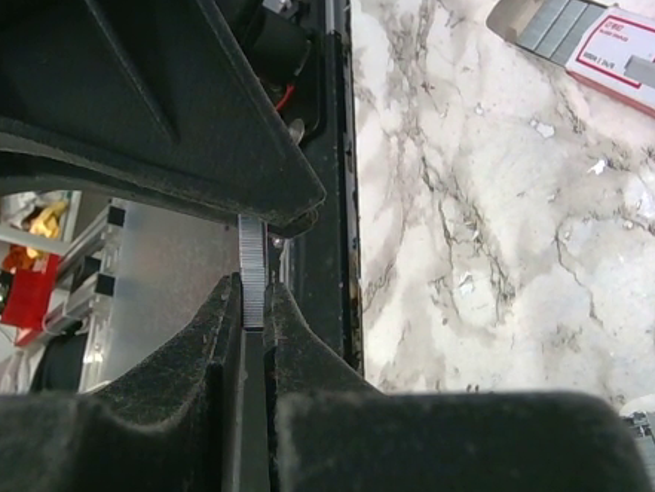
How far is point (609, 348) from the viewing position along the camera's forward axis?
0.897 feet

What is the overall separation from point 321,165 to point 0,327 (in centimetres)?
88.8

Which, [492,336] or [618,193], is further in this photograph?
[492,336]

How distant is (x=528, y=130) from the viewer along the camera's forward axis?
339 mm

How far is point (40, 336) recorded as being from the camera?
1067 millimetres

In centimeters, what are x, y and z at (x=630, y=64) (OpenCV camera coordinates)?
(14.2, -8.5, 27.9)

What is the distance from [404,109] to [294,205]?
1.037ft

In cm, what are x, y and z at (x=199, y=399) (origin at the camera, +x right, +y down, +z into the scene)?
(-1.8, 2.1, 8.0)

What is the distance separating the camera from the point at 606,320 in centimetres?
27.8

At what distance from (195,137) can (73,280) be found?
3.283ft

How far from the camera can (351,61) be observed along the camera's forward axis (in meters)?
0.510

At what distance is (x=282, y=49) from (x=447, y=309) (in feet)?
0.998

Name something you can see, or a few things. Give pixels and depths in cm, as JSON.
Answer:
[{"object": "tabletop", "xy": [501, 244], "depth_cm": 33.4}, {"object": "staple box", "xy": [634, 58], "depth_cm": 27.7}]

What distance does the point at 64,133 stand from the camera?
5.04 inches

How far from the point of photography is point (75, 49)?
0.421ft

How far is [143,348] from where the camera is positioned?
699 millimetres

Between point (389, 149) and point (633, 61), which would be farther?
point (389, 149)

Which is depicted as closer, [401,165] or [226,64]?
[226,64]
